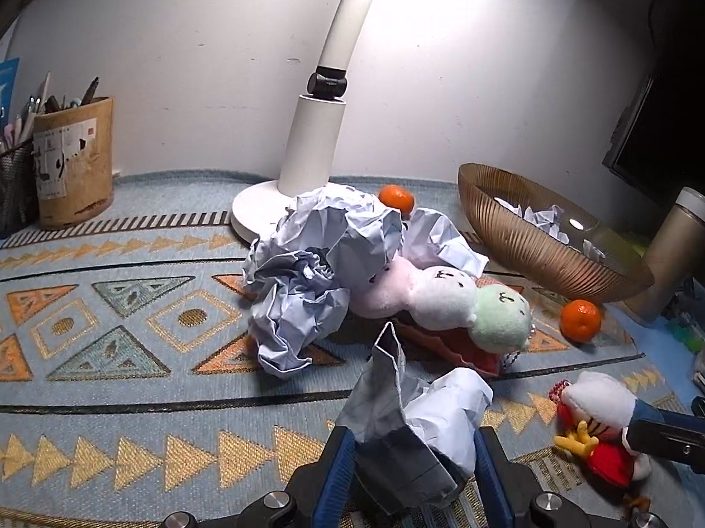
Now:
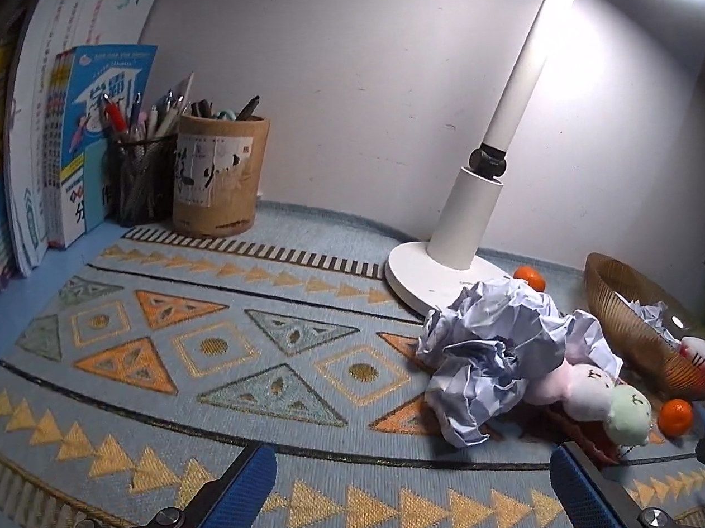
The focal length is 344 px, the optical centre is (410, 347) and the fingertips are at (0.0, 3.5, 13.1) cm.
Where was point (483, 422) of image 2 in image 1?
[306, 345]
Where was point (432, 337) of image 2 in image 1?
[253, 266]
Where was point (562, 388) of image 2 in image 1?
[401, 294]
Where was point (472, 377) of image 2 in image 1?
[279, 295]
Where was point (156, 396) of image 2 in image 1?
[17, 386]
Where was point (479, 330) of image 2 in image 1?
[291, 245]
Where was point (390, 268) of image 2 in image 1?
[232, 210]
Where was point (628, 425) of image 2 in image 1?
[496, 327]
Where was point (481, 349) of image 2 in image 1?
[291, 264]
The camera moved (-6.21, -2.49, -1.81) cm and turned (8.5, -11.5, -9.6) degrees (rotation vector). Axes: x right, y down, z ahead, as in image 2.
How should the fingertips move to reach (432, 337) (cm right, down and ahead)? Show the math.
Match in image 1: (253, 266)
Lens distortion: too large to triangulate
Depth by eye ≈ 22.7 cm
Right of the camera = (x − centre x) × depth / focal length = (432 − 410) × 22.7 / 344 = 1.5 cm
Down from the camera = (y − centre y) × depth / focal length = (337 − 347) × 22.7 / 344 = -0.7 cm
From the fingertips = (right, down, depth) − fingertips = (1.5, -0.7, 22.7) − (0.0, 3.5, 13.1) = (1.5, -4.2, 9.6) cm
Is that point where the fingertips would close? no
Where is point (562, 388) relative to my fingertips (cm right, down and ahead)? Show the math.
Match in image 1: (401, 294)
Lens distortion: too large to triangulate
Depth by eye ≈ 20.4 cm
Right of the camera ≈ 9.7 cm
Down from the camera ≈ 2.7 cm
From the fingertips = (right, down, depth) − fingertips = (9.7, 2.7, 20.4) − (0.0, 3.5, 13.1) = (9.7, -0.8, 7.3) cm
Is that point where the fingertips would close? no
